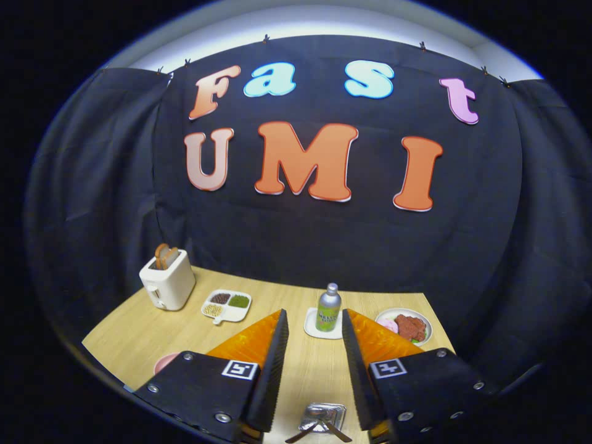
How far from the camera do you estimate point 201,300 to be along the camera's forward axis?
650mm

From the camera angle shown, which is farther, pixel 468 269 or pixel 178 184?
pixel 178 184

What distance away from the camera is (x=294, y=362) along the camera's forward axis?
0.410 metres

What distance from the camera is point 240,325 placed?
0.547m

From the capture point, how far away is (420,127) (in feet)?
1.719

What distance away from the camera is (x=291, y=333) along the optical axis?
522 mm

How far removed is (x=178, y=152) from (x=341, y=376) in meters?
1.197

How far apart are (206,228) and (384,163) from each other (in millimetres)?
856

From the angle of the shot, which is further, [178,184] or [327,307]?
[178,184]

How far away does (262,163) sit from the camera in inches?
28.89

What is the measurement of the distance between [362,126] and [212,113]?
0.633 m

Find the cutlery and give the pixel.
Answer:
(339,433)

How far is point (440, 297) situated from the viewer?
0.697 m

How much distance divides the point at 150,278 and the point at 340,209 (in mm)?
711

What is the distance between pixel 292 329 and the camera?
1.773 ft

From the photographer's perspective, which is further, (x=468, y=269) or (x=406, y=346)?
(x=468, y=269)

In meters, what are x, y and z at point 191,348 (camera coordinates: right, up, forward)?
(-0.320, -0.411, 0.417)

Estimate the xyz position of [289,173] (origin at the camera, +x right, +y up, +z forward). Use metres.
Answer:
(-0.026, 0.202, 0.719)
